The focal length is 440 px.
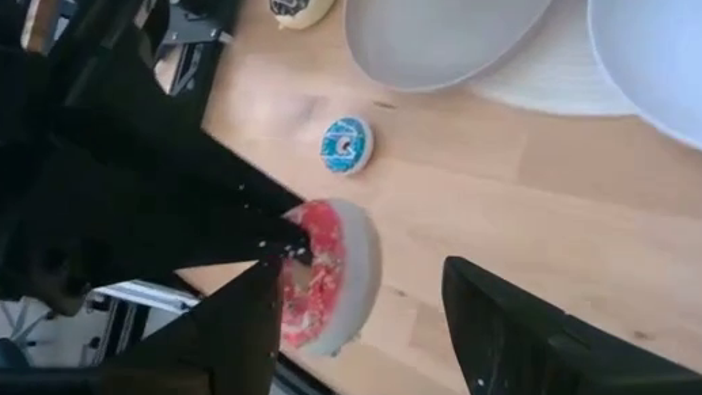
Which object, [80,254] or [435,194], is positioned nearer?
[80,254]

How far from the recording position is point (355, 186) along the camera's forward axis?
37.7 centimetres

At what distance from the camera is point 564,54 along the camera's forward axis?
28.0 cm

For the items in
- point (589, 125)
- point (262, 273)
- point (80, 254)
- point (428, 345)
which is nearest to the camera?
point (262, 273)

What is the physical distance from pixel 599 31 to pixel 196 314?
10.46 inches

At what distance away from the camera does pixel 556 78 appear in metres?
0.280

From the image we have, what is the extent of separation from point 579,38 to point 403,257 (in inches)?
7.22

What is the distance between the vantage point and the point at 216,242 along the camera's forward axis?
0.417 feet

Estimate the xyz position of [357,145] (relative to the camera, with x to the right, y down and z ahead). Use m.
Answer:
(0.005, -0.042, 0.358)

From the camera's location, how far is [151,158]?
0.123m

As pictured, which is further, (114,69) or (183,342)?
(114,69)

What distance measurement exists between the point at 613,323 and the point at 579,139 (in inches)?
4.15

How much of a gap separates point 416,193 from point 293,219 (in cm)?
21.5

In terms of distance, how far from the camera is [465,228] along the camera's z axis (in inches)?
12.00

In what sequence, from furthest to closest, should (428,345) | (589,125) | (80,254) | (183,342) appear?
(428,345) → (589,125) → (80,254) → (183,342)

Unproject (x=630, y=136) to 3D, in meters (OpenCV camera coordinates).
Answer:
(0.155, -0.034, 0.250)

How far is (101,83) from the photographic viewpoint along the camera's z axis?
4.34 inches

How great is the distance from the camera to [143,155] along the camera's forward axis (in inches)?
4.80

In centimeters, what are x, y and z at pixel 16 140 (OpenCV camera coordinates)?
(-8.3, -1.4, 10.4)

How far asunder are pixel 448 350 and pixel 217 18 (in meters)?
0.470

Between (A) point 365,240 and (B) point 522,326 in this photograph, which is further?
(A) point 365,240

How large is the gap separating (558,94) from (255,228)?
0.229 metres

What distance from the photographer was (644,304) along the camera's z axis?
23.3 centimetres
